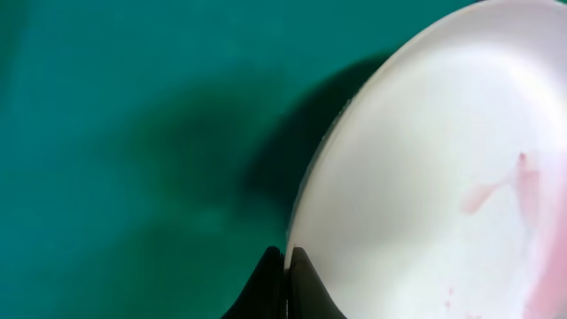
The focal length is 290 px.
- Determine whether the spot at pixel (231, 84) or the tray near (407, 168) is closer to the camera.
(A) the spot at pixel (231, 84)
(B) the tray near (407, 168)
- B
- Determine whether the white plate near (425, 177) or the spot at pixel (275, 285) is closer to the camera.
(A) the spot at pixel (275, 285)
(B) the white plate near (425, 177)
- A
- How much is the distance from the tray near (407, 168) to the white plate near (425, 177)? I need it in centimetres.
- 1.0 cm
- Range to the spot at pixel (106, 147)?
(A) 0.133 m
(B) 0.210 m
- A
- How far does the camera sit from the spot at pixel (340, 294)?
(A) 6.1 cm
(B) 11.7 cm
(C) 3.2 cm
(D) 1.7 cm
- B
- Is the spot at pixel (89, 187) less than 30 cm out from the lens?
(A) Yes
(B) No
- A
